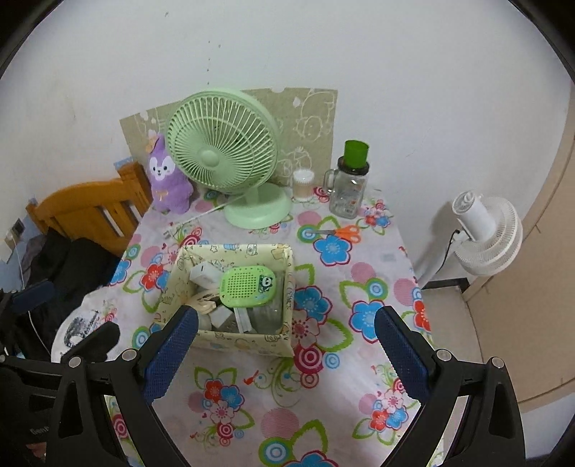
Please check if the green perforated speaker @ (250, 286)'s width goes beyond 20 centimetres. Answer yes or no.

no

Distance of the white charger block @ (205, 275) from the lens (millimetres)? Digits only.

351

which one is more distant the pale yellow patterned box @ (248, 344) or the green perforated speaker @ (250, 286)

green perforated speaker

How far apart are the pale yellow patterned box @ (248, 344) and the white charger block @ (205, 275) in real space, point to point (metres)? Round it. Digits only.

0.14

